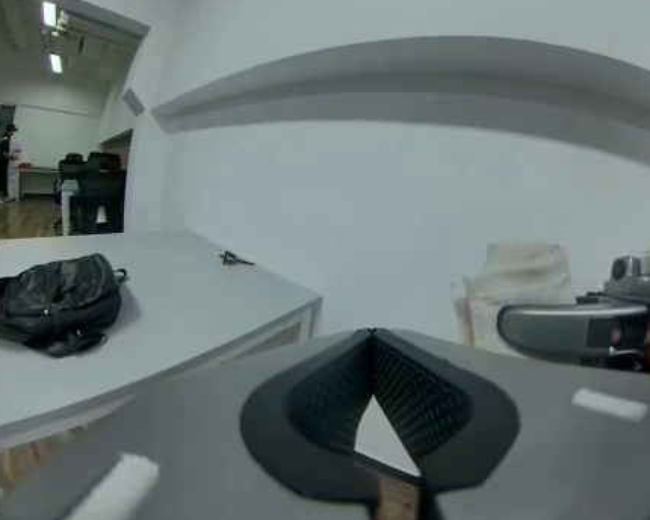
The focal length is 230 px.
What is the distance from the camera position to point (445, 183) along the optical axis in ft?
1.636

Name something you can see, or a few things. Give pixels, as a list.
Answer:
- backpack (50, 303)

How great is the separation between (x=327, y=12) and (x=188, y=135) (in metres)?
1.177

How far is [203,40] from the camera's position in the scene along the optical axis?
2.740 ft

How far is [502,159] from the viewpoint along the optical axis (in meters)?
0.405

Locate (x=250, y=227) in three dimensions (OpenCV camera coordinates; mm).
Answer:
(-318, -131, 961)

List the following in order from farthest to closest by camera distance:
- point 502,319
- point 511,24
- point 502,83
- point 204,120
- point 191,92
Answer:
point 204,120 > point 191,92 > point 502,83 > point 511,24 > point 502,319

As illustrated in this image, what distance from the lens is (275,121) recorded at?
793 mm

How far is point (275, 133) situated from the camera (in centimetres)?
79.9

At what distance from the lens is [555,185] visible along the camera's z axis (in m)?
0.345

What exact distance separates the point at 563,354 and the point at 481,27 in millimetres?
564

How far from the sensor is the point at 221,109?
1.000 meters

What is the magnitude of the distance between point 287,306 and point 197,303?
0.852 feet

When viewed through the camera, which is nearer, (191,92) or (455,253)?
(455,253)

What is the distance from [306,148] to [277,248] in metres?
0.384

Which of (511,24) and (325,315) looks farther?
(325,315)

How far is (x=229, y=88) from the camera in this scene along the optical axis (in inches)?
32.53

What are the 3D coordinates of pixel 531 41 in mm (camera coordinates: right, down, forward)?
(374, -405, 194)
